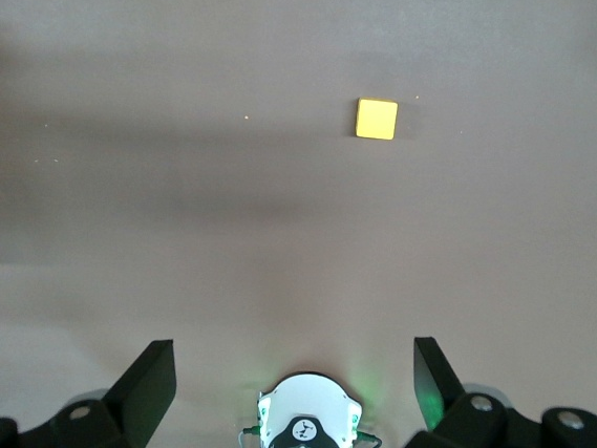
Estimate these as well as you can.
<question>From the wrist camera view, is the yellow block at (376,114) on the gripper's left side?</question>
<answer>Nope</answer>
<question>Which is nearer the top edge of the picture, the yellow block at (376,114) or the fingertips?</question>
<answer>The yellow block at (376,114)</answer>
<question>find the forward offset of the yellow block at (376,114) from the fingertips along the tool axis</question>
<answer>395 millimeters</answer>
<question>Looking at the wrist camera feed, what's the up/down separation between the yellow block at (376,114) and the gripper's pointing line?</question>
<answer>126 millimeters up</answer>
